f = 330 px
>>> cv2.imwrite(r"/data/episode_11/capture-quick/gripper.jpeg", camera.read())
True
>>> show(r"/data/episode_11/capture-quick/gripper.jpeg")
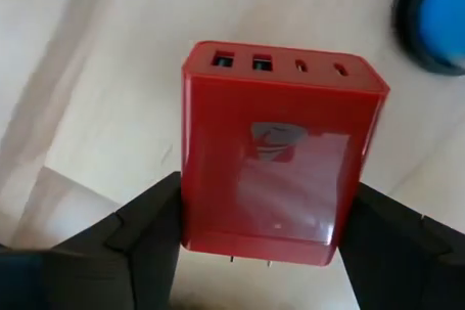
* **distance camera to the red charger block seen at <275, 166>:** 79 millimetres.
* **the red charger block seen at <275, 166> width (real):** 42 millimetres.
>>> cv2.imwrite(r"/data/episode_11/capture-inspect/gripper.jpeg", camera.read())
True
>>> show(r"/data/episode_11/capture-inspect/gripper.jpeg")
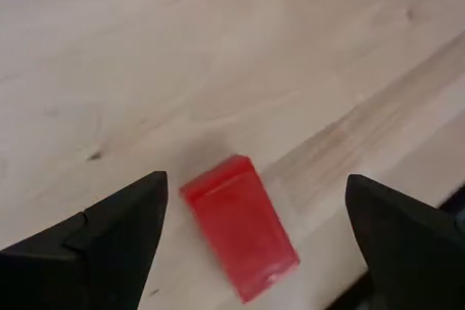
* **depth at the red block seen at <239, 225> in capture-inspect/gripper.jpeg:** 152 millimetres.
